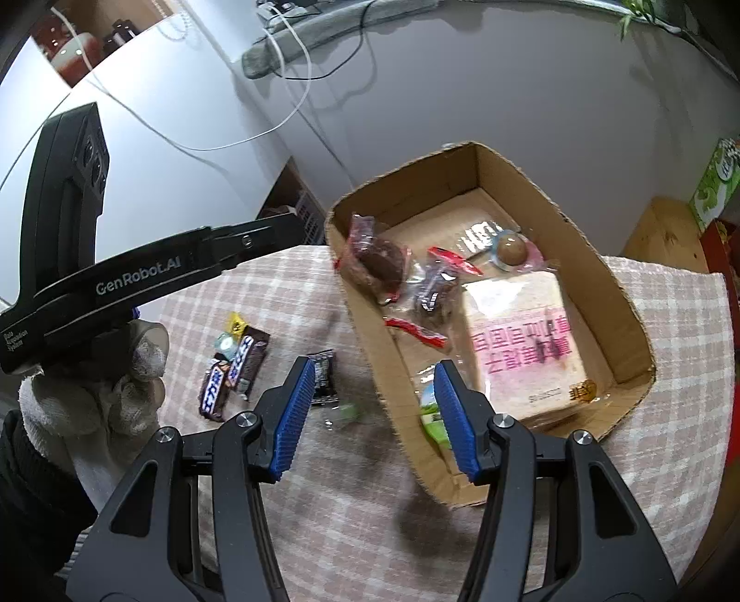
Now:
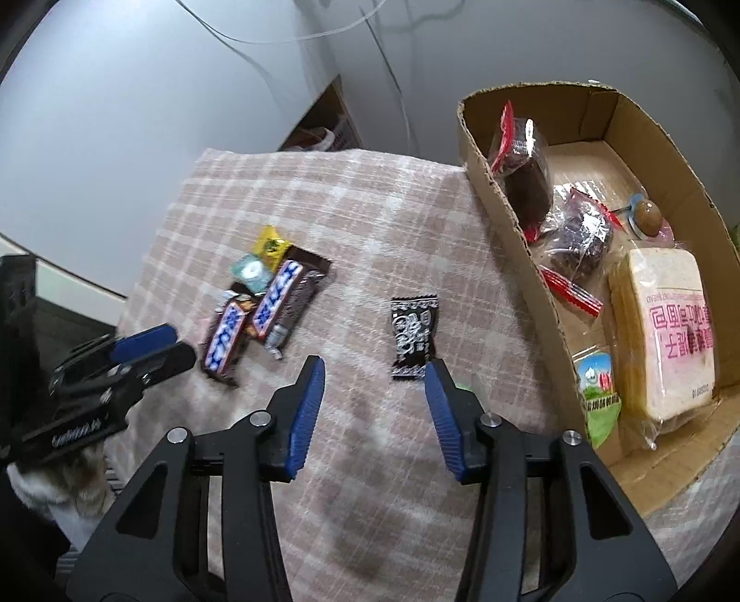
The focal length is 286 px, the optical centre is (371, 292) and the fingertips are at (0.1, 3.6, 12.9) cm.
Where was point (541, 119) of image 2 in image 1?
[409, 194]
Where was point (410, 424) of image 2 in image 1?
[326, 435]
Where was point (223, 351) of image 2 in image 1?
[212, 399]
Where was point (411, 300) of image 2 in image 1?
[317, 354]
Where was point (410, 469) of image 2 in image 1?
[330, 466]
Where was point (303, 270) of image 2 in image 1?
[254, 342]
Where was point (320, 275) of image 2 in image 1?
[264, 344]
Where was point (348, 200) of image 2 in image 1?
[281, 289]
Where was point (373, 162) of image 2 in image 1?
[296, 256]
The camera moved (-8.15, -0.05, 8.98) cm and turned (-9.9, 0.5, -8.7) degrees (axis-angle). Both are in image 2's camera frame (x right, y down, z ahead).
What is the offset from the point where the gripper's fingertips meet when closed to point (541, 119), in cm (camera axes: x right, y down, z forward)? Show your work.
Same point in image 1: (409, 194)
Lens distortion: too large to triangulate
Depth by eye ~ 16.2 cm
Right of the camera ~ 13.2 cm
Down from the camera ~ -13.5 cm
Offset = (right, down, depth) - fingertips = (13.2, -13.5, 16.2) - (0.1, 3.6, 12.9) = (13.1, -17.1, 3.3) cm
If I closed now, would that point be between the fingertips? no
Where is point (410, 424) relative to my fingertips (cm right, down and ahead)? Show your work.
Same point in image 1: (326, 435)
Lens distortion: too large to triangulate
Depth by eye ~ 15.6 cm
Right of the camera ~ 2.3 cm
Down from the camera ~ 7.8 cm
Offset = (right, down, depth) - fingertips = (2.3, 7.8, 15.6) - (0.1, 3.6, 12.9) = (2.2, 4.2, 2.7) cm
If I closed now, would that point be between the fingertips? no
